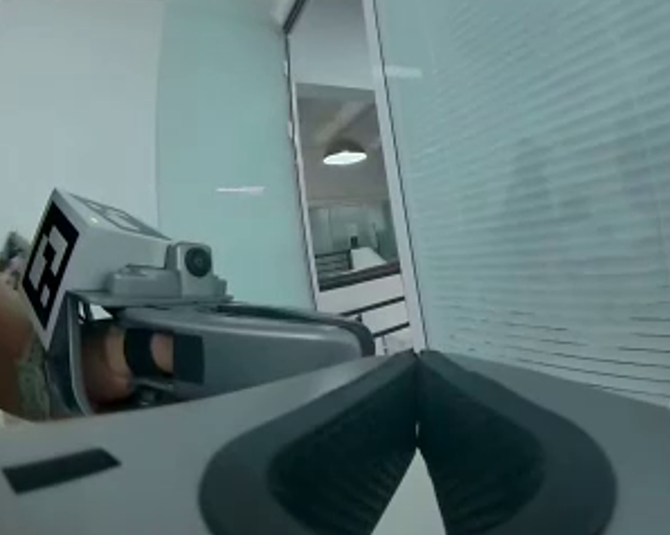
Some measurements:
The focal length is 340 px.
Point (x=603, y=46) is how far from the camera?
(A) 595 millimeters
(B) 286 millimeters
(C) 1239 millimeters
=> B
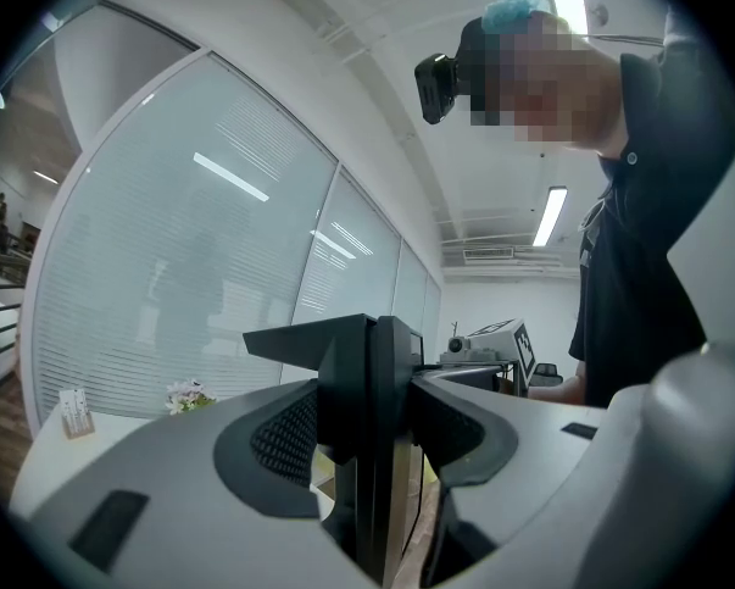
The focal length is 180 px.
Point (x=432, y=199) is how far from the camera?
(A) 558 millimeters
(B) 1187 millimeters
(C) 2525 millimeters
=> C
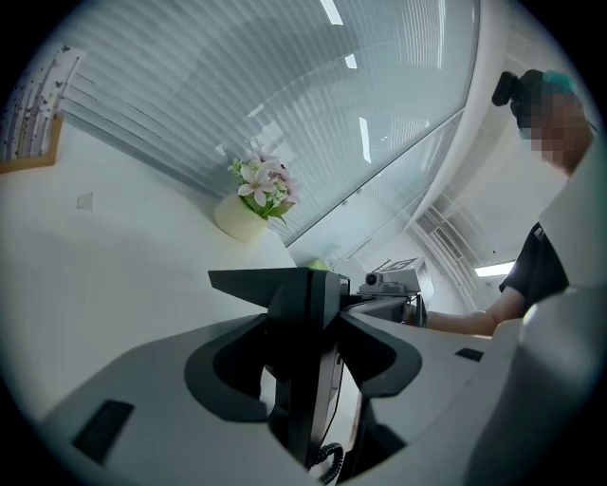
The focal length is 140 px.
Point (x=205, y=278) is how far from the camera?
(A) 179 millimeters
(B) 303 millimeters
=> A
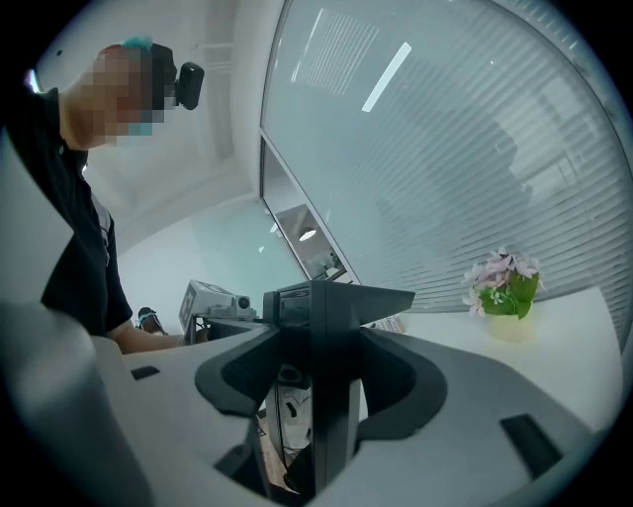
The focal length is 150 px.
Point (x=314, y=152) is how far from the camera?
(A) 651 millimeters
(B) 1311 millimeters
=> A
